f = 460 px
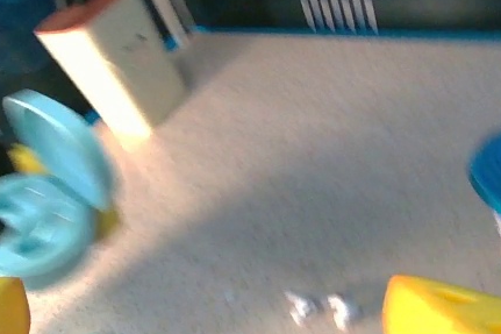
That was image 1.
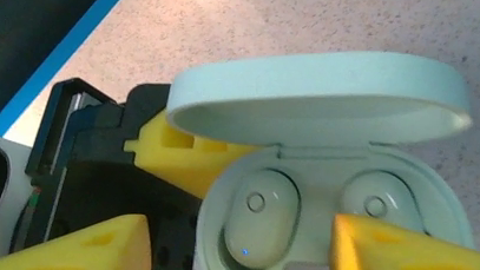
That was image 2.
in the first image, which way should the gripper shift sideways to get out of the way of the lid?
right
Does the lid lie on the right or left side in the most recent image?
right
